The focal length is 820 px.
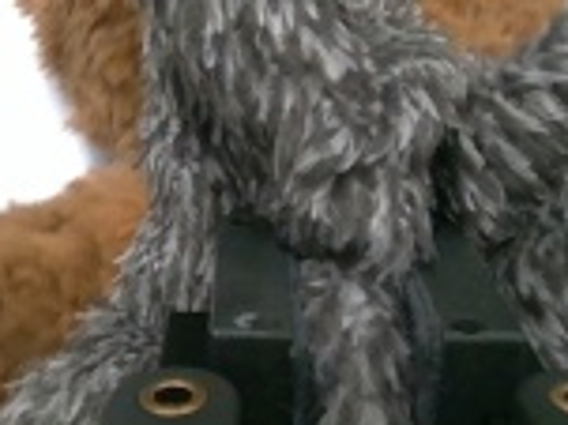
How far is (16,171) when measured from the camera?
221 mm

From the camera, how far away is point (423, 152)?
0.091m

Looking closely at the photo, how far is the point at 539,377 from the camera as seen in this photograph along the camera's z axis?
2.91 inches

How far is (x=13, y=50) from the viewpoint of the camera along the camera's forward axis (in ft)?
0.810

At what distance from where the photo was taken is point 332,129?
90mm

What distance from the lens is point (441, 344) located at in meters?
0.075

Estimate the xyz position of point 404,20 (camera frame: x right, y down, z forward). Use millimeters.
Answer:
(15, -24, 103)

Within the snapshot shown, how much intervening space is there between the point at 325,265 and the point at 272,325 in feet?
0.048

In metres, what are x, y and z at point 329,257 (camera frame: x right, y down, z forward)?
(0.005, 0.005, 0.088)

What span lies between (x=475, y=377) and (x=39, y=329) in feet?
0.313

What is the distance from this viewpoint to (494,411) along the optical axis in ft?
0.249

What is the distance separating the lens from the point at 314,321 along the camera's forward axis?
3.29 inches

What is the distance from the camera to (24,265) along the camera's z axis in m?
0.149

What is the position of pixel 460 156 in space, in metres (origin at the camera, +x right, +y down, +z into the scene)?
(0.020, -0.007, 0.096)

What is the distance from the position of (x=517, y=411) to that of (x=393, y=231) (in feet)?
0.077
